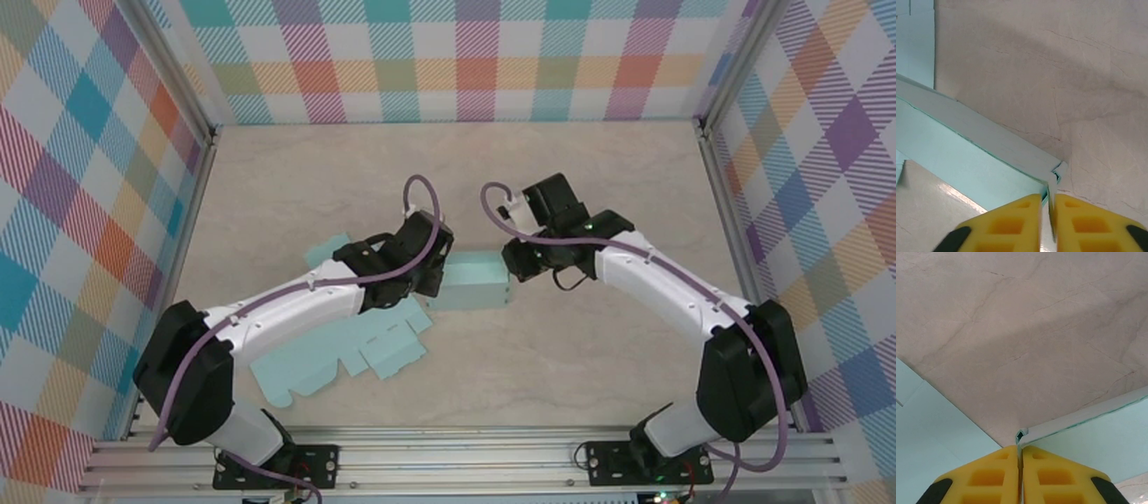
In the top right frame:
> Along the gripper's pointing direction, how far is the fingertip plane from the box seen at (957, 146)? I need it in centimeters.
Around 3.1 centimeters to go.
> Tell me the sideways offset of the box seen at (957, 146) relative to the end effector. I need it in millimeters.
51 millimeters left to line up with the box seen at (957, 146).
